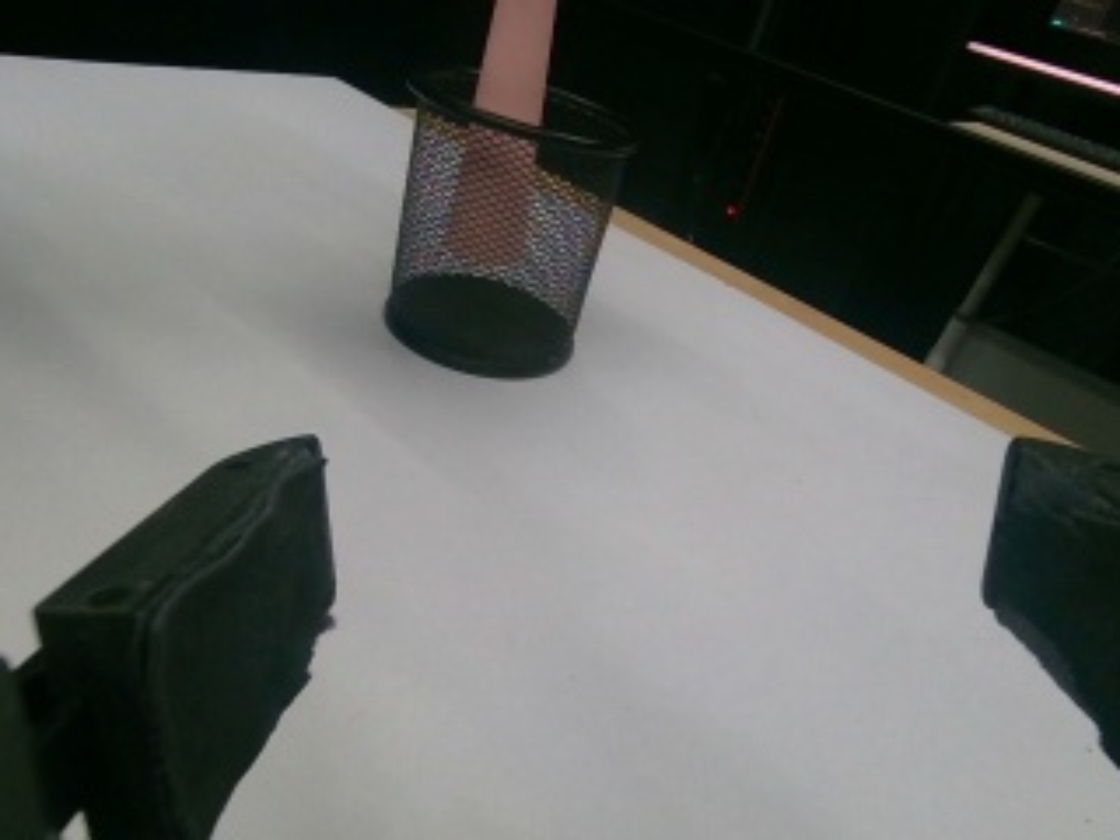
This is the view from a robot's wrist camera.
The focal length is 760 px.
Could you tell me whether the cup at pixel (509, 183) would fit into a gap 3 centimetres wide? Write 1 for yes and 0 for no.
0
